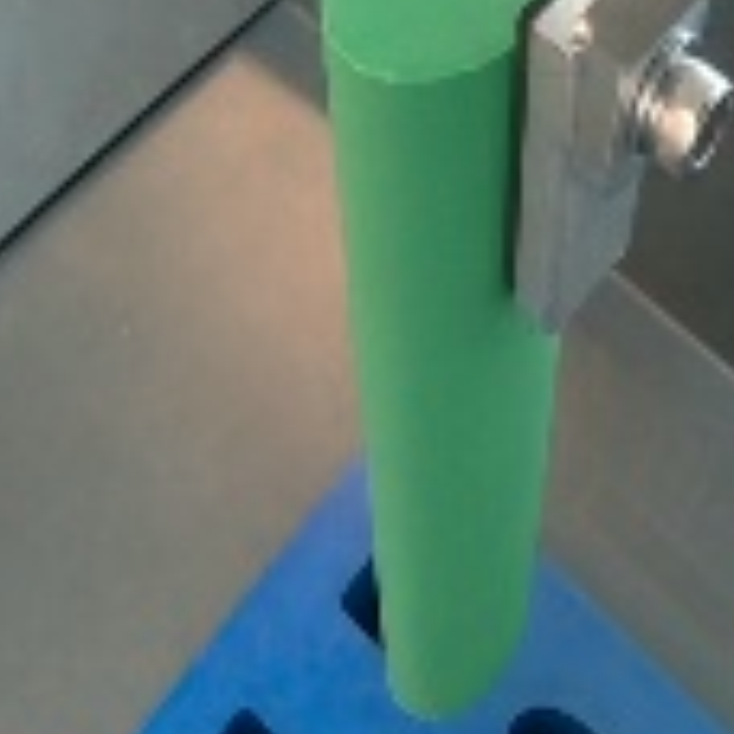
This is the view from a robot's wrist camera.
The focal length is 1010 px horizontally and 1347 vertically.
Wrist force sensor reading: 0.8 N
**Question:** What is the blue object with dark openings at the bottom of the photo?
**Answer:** It looks like a blue board or block with holes in it.

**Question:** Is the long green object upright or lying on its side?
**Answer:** The long green object is upright.

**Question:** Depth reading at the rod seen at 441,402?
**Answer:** Close to 14.8 centimetres.

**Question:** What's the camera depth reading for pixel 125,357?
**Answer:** Estimated at 48.4 centimetres.

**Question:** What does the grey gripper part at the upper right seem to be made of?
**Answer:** It seems to be made of metal.

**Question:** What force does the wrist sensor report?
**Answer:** The wrist sensor reports a force of 0.8 N.

